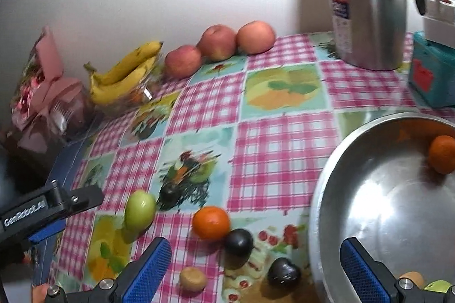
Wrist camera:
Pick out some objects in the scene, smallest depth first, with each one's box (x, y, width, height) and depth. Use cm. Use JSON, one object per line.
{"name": "small brown round fruit", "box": [399, 271, 25, 18], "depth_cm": 11.8}
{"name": "small brown round fruit", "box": [179, 267, 29, 25], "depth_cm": 17.1}
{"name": "green fruit", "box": [124, 190, 32, 43], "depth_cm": 21.8}
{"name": "red apple", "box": [236, 21, 40, 34], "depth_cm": 32.5}
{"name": "red apple", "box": [197, 24, 39, 38], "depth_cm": 34.7}
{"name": "yellow banana", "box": [84, 41, 78, 45], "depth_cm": 35.2}
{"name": "red apple", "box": [165, 45, 37, 34], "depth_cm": 35.8}
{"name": "yellow banana", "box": [90, 56, 67, 49], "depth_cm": 36.5}

